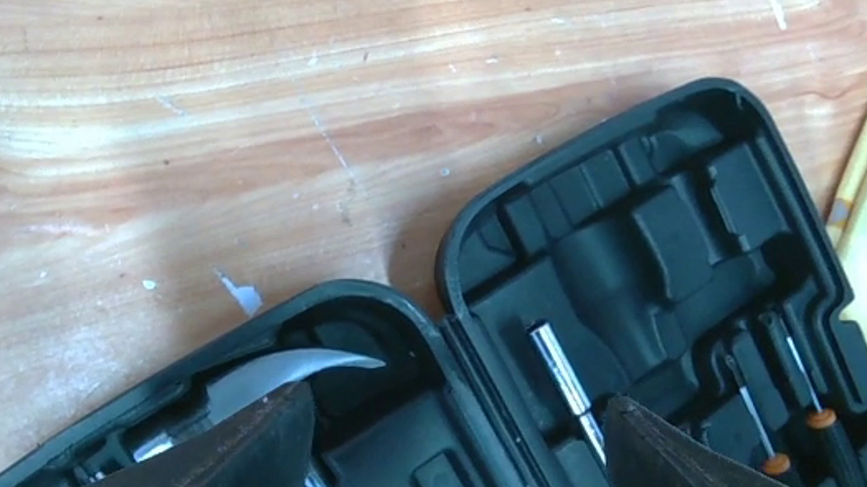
Q1. Suppose a robot must pull the case seen at 664,238, not push it, so it lines up with the image centre. Which side of the case seen at 664,238 should the gripper hold, right or left?
A1. left

Q2. If the gripper moved sideways into the screwdriver seen at 821,420, which side of the gripper, left or right, would lead into the contact, as the camera sees it?
A2. right

